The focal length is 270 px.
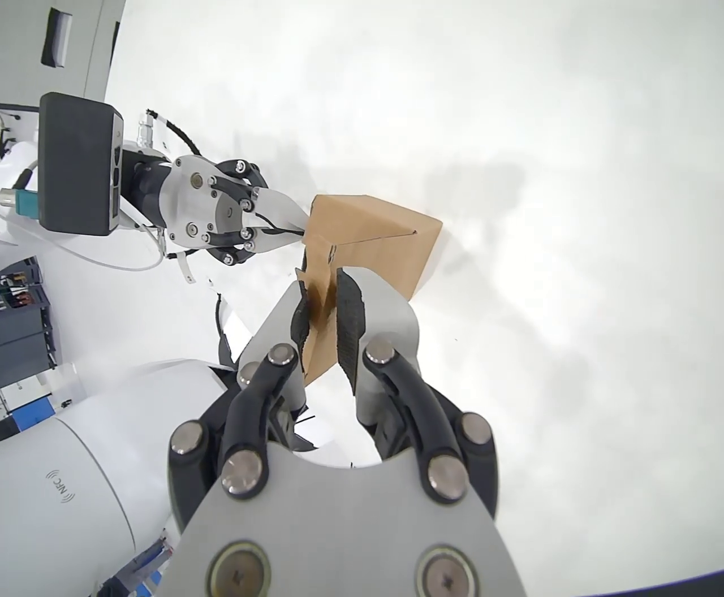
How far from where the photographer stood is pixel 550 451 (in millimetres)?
231

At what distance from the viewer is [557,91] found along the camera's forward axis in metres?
0.170

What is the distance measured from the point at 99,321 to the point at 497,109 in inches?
130.36

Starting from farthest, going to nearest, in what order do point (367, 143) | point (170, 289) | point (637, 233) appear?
point (170, 289), point (367, 143), point (637, 233)

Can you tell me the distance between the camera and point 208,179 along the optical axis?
20.8 cm

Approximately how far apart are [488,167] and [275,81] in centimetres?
23.8

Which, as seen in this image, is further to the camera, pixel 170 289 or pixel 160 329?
pixel 160 329

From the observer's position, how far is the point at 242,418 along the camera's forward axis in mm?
65

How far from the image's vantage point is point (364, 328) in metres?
0.088

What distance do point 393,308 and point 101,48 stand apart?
0.919m

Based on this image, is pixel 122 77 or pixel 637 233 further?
pixel 122 77

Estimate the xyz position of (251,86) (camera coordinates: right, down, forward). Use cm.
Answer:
(-10.9, -22.9, 29.4)

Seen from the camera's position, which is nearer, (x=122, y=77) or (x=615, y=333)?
(x=615, y=333)

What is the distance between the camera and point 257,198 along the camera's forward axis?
0.683 ft

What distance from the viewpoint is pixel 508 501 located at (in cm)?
26.3

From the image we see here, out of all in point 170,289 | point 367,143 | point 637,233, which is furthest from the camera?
point 170,289

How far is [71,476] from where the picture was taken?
26.6cm

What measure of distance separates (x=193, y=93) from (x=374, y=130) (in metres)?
0.264

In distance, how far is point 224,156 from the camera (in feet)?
1.115

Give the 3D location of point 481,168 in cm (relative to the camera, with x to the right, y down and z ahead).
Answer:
(10.3, -9.6, 20.7)

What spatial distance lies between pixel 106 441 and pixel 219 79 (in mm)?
450

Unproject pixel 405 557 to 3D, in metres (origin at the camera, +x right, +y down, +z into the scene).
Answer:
(0.011, 0.049, 0.048)
